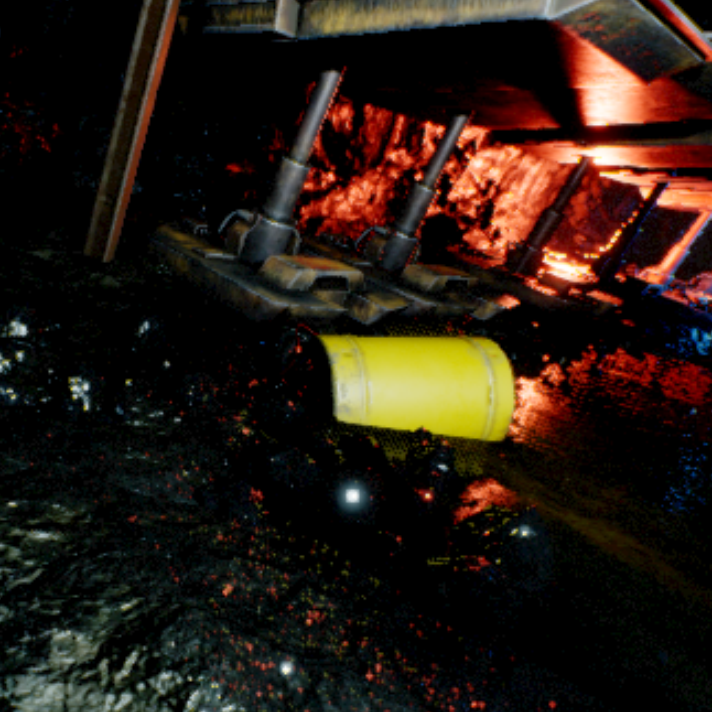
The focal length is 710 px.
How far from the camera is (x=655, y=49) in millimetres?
4483

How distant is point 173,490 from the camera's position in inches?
106

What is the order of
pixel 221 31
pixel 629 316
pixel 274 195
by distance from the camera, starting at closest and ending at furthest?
pixel 221 31 < pixel 274 195 < pixel 629 316

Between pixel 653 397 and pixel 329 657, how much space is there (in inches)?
230

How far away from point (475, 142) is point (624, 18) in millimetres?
7557

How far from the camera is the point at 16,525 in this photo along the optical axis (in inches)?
79.7

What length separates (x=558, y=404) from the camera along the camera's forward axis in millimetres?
5942

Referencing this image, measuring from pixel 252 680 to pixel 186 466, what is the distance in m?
1.35

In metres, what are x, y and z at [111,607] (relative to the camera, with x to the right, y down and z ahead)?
(-0.66, 0.69, 1.77)

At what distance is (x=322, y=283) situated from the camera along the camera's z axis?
5726 millimetres

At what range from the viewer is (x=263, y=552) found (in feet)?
8.36

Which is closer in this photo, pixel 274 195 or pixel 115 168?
pixel 115 168

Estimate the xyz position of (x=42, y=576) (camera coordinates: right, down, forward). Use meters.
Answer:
(-0.89, 0.62, 1.82)

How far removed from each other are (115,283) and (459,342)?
2.34 metres

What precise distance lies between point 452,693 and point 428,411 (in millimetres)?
2432

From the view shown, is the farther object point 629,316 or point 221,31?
point 629,316

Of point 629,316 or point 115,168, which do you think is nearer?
point 115,168

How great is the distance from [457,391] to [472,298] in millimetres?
2835

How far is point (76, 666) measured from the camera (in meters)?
1.52

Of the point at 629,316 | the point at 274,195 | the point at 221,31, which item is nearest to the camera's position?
the point at 221,31

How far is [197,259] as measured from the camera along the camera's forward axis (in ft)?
17.3

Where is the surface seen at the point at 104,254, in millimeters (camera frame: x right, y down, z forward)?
(-1831, -728, 4980)

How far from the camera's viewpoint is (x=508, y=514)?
3.32 meters
